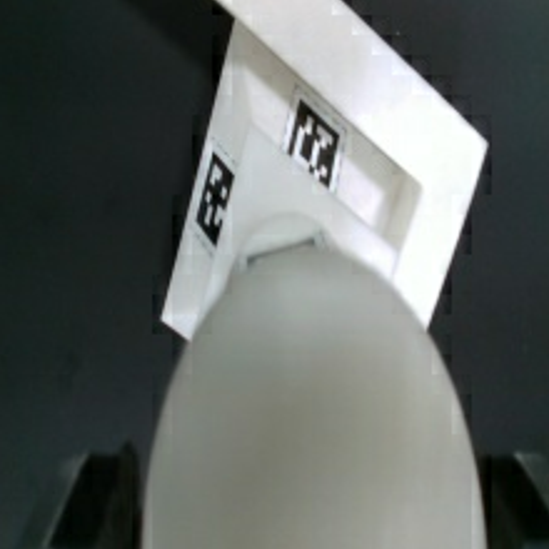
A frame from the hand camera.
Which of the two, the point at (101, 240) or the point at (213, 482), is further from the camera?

the point at (101, 240)

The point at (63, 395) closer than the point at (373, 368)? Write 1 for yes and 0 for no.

0

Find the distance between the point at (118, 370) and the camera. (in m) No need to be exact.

0.20 metres

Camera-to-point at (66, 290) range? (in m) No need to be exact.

0.20 metres

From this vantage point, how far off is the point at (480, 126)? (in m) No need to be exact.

0.19 metres

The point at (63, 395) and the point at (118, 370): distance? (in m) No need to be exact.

0.03 metres

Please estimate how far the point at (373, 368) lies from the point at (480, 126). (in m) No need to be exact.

0.16 metres

